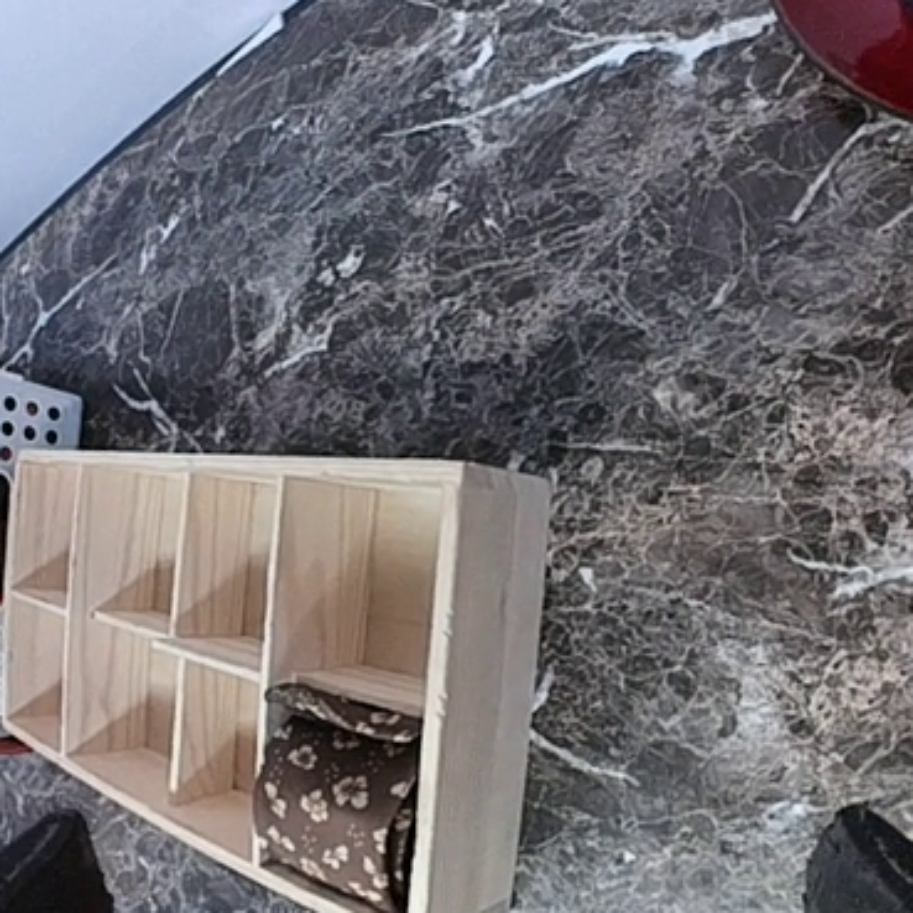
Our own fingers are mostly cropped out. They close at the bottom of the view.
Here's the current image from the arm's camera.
**Estimate the left/right move needed to align the gripper with the wooden box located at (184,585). Measure in cm.**
11.7 cm left.

**Tell me how much farther the gripper must advance to line up with the wooden box. Measure in cm.**
22.4 cm.

